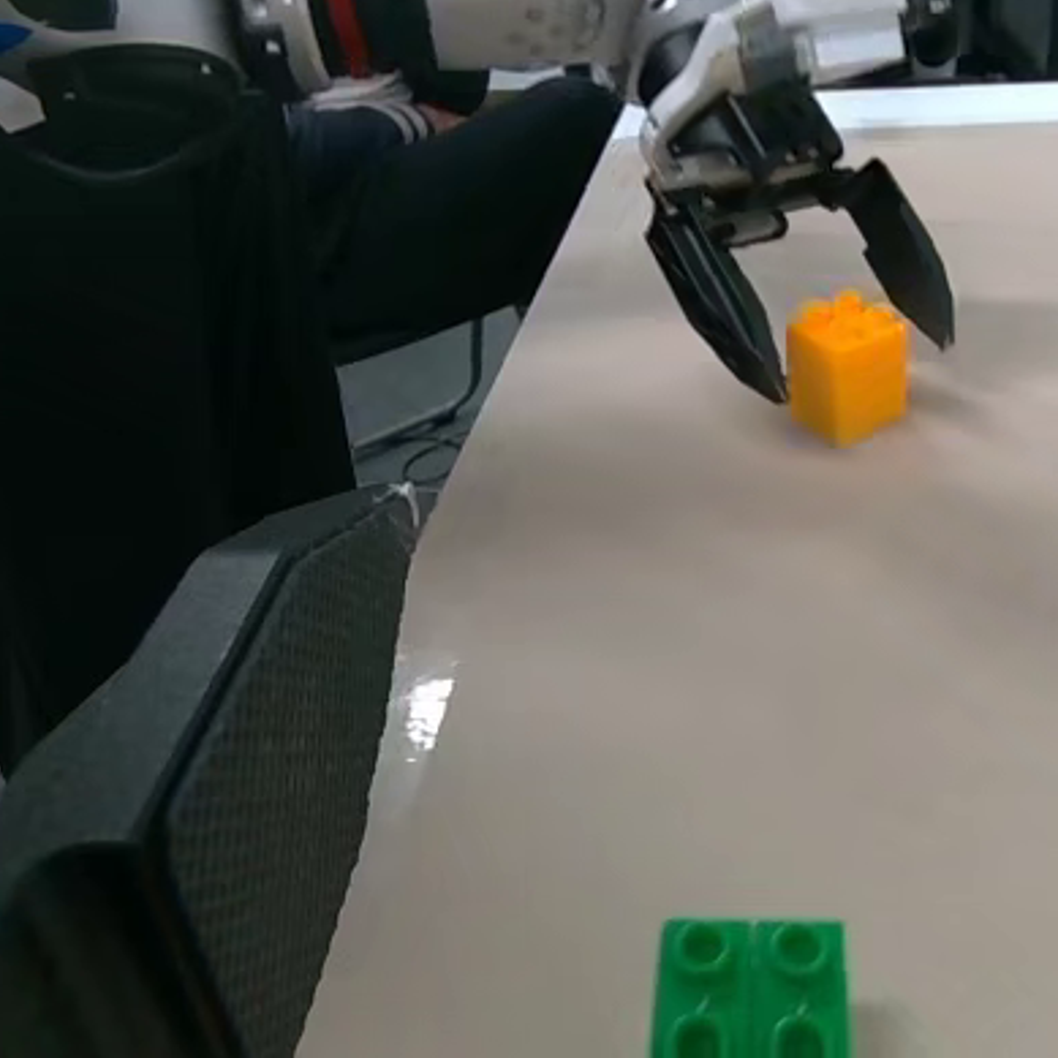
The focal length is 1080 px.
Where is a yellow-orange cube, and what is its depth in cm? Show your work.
Position in the image: (847, 352)
Edges: (847, 292), (847, 444)
Size in pixels = 444 - 292 = 152 px
True size ≈ 5.1 cm
Depth = focal length × true size / size in pixels = 1080 × 5.1 / 152 = 36.2 cm
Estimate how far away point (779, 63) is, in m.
0.33
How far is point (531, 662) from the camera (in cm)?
27.8
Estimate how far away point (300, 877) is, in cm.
7.2
